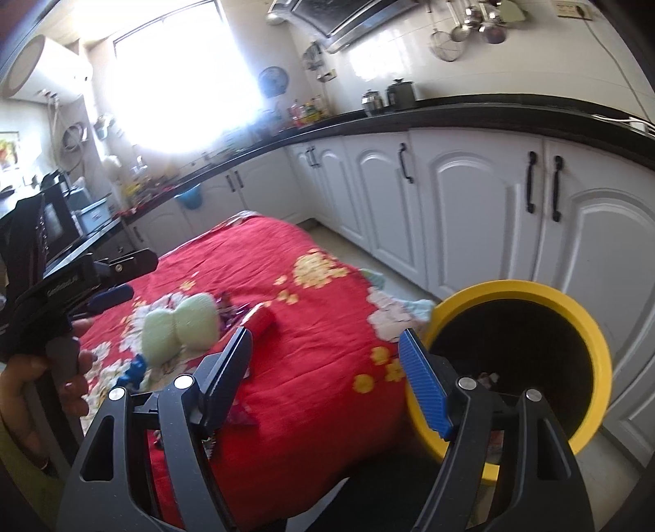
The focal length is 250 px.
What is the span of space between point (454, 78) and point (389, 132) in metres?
0.599

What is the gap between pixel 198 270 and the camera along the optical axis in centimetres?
48.9

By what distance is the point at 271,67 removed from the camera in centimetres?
166.0

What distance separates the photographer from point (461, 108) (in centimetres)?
38.3

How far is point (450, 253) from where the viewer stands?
683 mm

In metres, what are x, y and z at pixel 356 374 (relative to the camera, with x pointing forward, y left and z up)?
(0.210, -0.027, -0.094)

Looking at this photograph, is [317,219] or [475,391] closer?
[475,391]

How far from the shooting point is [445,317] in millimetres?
293

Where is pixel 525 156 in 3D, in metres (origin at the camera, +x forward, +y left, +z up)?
(0.327, -0.377, 0.212)

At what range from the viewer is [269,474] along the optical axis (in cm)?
15.6

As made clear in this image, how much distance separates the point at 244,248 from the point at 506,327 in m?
0.503

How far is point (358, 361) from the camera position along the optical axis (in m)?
0.218

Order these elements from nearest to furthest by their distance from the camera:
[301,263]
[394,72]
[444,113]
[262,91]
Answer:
[301,263], [444,113], [394,72], [262,91]

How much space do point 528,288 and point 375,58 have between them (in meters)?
1.506

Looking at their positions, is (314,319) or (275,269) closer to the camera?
(314,319)

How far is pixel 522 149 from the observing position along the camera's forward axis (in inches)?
12.77

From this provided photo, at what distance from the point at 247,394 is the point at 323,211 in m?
1.451

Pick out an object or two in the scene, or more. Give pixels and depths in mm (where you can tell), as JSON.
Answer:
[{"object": "red floral table", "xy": [286, 254], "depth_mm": 407}, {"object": "yellow-rimmed black trash bin", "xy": [573, 303]}]
